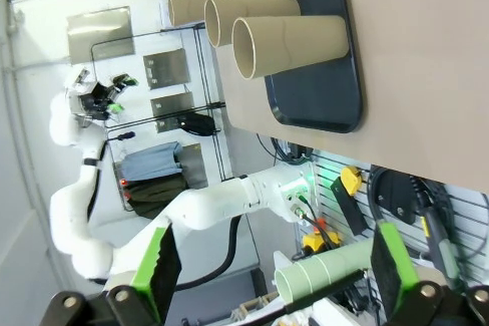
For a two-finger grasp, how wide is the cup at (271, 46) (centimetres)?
7.2 centimetres.

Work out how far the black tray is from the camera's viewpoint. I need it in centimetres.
64.6 centimetres.

